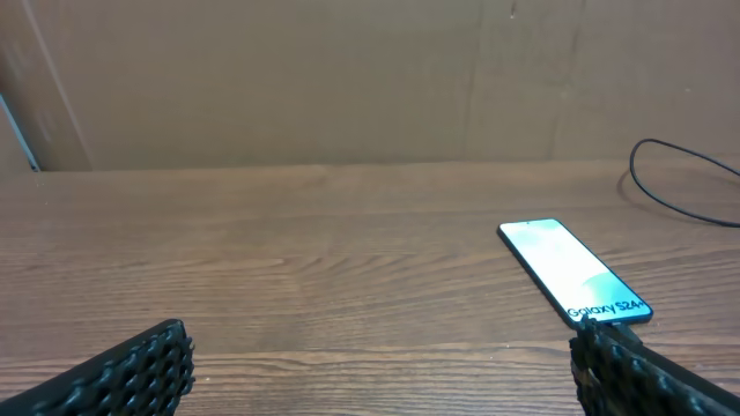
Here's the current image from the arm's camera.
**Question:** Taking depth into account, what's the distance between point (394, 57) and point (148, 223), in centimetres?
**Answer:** ~40.6 centimetres

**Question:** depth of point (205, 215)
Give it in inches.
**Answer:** 19.2 inches, roughly.

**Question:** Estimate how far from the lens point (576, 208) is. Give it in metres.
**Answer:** About 0.486 metres from the camera.

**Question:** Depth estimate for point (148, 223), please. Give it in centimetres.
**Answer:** 47.0 centimetres or so.

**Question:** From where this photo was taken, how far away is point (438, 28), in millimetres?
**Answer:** About 533 millimetres from the camera.

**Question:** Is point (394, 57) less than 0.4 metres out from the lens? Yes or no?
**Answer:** No

